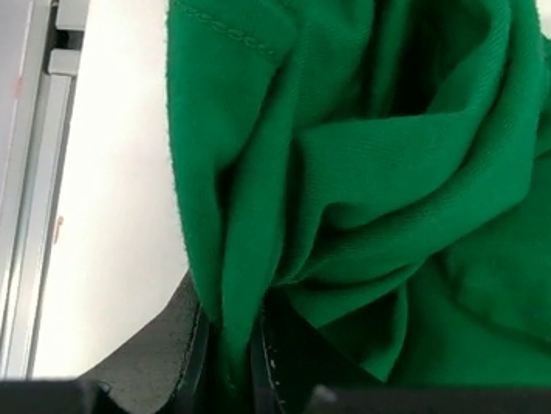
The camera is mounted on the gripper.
Depth-wise, of point (x=232, y=290) and point (x=147, y=78), the nearer is point (x=232, y=290).
The actual distance between point (x=160, y=44) and the green t-shirt near (x=407, y=132) is close to 0.128 m.
The z-distance from the camera to the green t-shirt near (x=407, y=132) is 0.116 m.
